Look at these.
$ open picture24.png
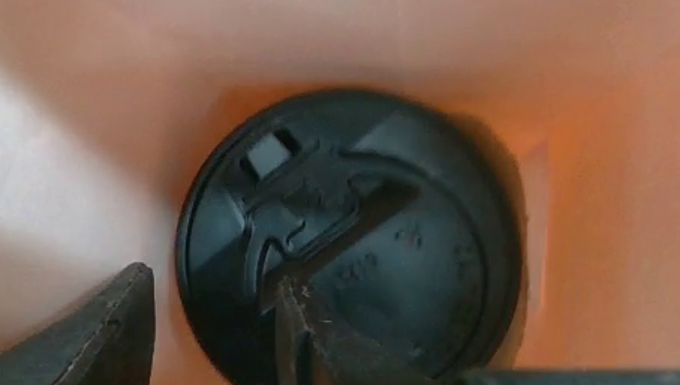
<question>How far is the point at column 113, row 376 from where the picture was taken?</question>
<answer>The depth is 10 cm.</answer>
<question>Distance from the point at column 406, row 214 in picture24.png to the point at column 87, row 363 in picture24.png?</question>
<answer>It's about 8 cm.</answer>
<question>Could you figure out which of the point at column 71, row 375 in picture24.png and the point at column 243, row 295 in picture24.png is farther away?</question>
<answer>The point at column 243, row 295 in picture24.png is more distant.</answer>
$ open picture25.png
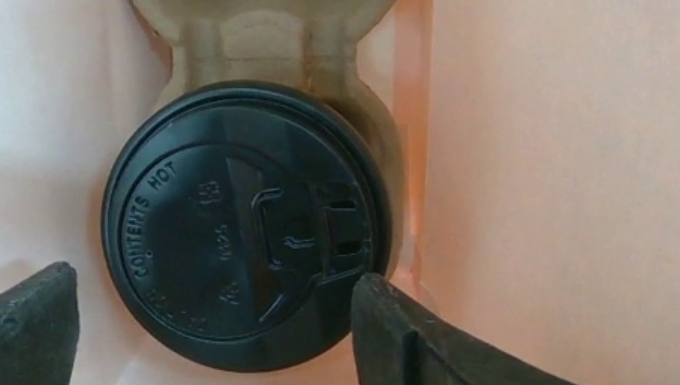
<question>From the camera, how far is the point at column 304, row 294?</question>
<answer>About 11 cm from the camera.</answer>
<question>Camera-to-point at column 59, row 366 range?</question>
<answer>Around 12 cm.</answer>
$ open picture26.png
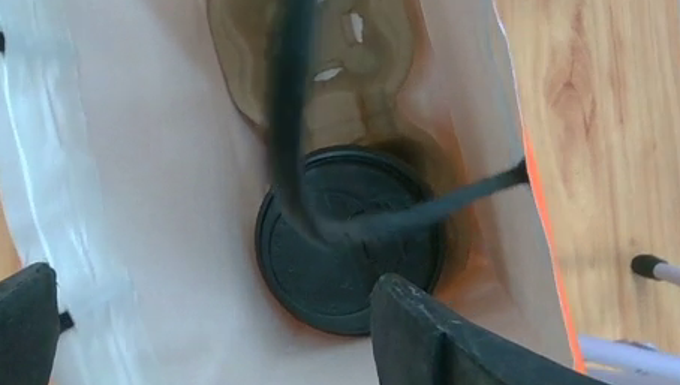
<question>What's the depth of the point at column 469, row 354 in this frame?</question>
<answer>It's roughly 9 cm from the lens.</answer>
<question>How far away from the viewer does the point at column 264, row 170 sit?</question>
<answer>Somewhere near 40 cm.</answer>
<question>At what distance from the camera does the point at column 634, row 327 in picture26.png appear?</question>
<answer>Approximately 57 cm.</answer>
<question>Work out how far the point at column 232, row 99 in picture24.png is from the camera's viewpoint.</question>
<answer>Maybe 16 cm.</answer>
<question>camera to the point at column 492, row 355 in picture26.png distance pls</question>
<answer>Depth: 10 cm.</answer>
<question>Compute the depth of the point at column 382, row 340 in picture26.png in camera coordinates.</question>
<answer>14 cm.</answer>
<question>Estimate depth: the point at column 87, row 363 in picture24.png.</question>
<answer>The camera is 9 cm from the point at column 87, row 363 in picture24.png.</answer>
